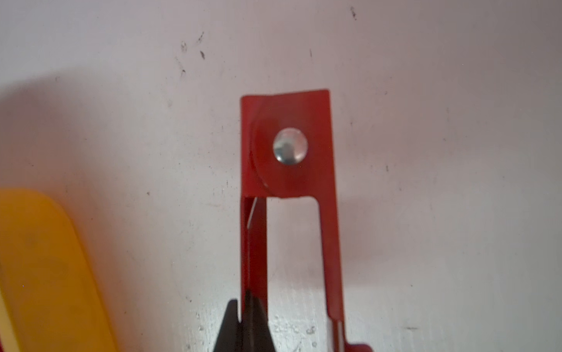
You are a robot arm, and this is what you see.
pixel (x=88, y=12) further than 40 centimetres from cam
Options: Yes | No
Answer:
No
